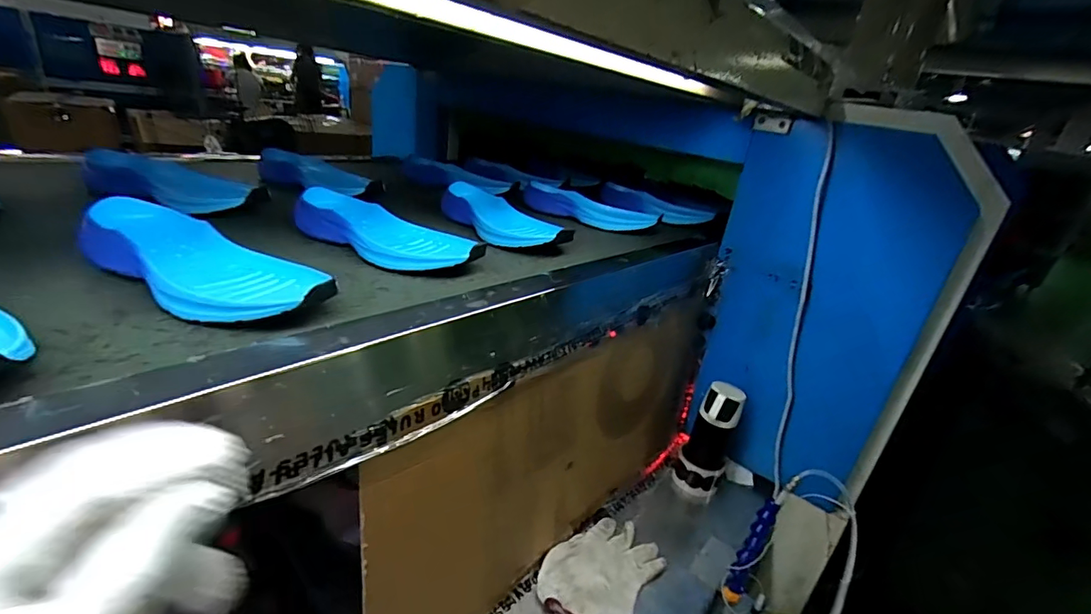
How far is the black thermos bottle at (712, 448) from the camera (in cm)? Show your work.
Endpoints: (735, 386), (684, 496)
Actual size ~ 21.6 cm
Apparent size = sqrt((735 - 684)**2 + (496 - 386)**2) = 121 px
Focal length ~ 480 px
Distance from the camera = focal length * actual size / apparent size = 480 * 21.6 / 121 = 85.7 cm
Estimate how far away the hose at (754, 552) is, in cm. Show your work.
Endpoints: (777, 500), (725, 603)
Actual size ~ 15.8 cm
Apparent size = sqrt((777 - 725)**2 + (603 - 500)**2) = 115 px
Distance from the camera = focal length * actual size / apparent size = 480 * 15.8 / 115 = 65.9 cm
